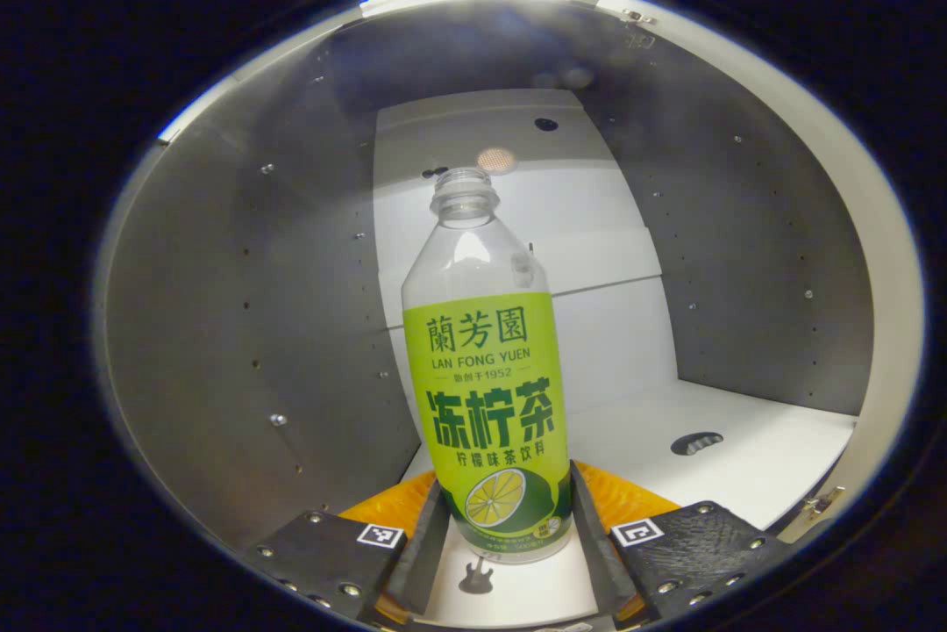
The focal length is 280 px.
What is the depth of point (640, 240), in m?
0.354
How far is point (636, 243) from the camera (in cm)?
35.3
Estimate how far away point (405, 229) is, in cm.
33.7
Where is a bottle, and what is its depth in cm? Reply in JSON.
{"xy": [487, 369], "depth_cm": 8.9}
